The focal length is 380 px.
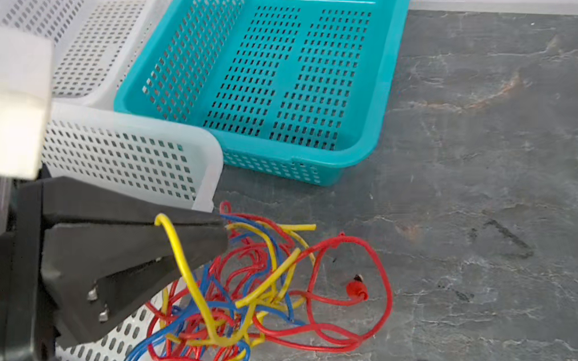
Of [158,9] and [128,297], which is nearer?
[128,297]

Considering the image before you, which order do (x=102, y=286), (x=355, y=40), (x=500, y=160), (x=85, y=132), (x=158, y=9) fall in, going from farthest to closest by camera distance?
(x=355, y=40) → (x=158, y=9) → (x=500, y=160) → (x=85, y=132) → (x=102, y=286)

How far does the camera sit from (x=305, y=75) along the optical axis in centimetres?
49.9

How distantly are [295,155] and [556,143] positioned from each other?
278 millimetres

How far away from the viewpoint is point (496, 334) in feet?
1.132

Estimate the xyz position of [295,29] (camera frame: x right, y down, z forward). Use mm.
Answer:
(6, -200, 543)

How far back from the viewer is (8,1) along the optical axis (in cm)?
50.2

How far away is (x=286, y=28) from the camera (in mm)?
544

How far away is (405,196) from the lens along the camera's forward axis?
0.410 metres

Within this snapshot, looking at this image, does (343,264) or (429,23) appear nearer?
(343,264)

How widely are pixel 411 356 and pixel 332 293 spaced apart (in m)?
0.076

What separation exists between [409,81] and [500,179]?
0.144 meters

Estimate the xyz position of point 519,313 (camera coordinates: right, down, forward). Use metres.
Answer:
(0.185, 0.101, 0.351)

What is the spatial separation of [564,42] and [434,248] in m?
0.291

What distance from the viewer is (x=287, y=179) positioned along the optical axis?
430 millimetres

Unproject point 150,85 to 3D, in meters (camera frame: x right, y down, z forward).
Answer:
(-0.157, -0.100, 0.410)

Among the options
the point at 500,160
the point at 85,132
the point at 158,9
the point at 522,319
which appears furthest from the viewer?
the point at 158,9

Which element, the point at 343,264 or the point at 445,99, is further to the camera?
the point at 445,99

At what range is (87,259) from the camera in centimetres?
13.8

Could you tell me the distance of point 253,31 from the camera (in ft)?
1.813

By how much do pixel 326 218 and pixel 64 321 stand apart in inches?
11.34

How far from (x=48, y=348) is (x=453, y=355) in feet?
1.023

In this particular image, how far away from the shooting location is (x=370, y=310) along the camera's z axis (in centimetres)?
36.0
